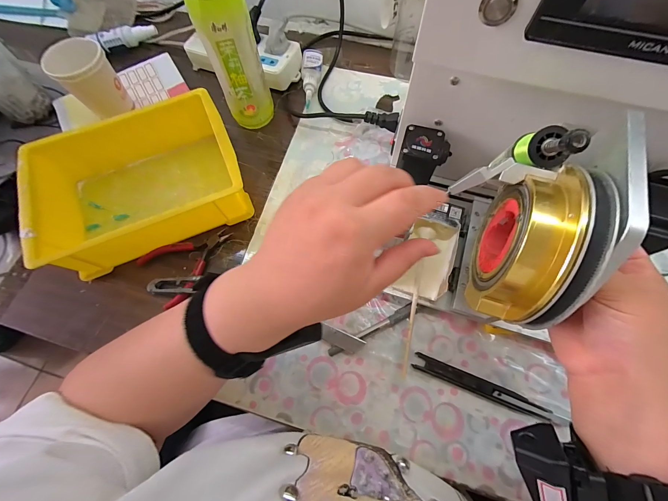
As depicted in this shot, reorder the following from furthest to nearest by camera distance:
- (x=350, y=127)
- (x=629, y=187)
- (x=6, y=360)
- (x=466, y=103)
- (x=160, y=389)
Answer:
1. (x=6, y=360)
2. (x=350, y=127)
3. (x=466, y=103)
4. (x=160, y=389)
5. (x=629, y=187)

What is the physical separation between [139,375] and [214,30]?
35.0cm

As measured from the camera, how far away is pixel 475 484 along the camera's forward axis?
0.29 meters

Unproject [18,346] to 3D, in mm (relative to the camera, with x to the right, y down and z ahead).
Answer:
(-1065, 323, 995)

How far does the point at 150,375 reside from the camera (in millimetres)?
218

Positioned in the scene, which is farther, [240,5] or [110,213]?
[110,213]

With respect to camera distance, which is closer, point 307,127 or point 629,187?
point 629,187

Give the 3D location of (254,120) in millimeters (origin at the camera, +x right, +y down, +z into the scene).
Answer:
(-120, -196, 441)

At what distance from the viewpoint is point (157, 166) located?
43.9 cm

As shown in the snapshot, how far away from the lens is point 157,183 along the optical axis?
0.42 metres

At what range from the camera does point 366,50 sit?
51.4cm

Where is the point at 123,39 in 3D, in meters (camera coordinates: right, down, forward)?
(-0.372, -0.373, 0.518)

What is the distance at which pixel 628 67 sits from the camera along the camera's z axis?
20.0cm

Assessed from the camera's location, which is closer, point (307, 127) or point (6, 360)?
point (307, 127)

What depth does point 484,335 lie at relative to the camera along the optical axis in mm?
343

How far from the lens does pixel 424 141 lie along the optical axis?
0.31 metres

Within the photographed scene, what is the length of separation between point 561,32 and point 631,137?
0.08 meters

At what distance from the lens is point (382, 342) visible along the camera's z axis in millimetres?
345

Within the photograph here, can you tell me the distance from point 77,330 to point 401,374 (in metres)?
0.40

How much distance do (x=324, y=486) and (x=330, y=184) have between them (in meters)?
0.22

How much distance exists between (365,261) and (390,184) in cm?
4.9

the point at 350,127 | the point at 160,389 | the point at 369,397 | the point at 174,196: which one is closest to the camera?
the point at 160,389
